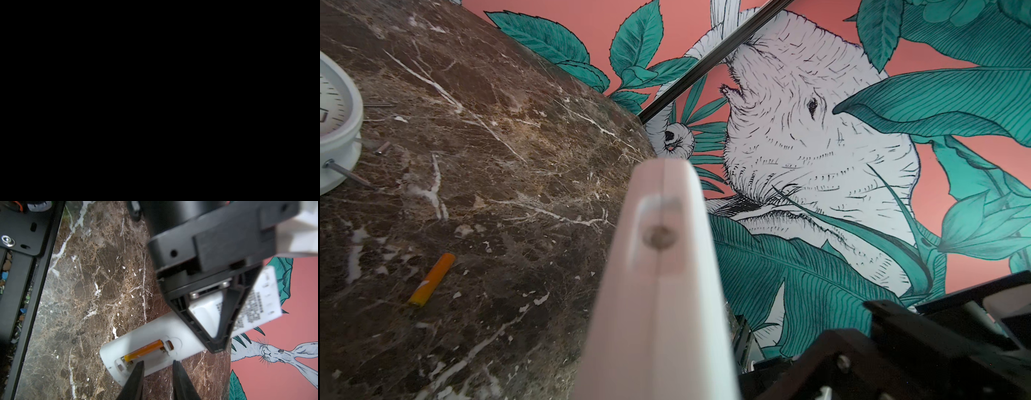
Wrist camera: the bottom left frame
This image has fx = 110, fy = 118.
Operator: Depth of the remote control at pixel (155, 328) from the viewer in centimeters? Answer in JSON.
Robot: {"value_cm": 10.8}
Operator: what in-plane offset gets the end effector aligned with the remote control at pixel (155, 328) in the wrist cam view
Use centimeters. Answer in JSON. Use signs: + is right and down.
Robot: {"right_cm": -0.1, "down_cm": -1.9}
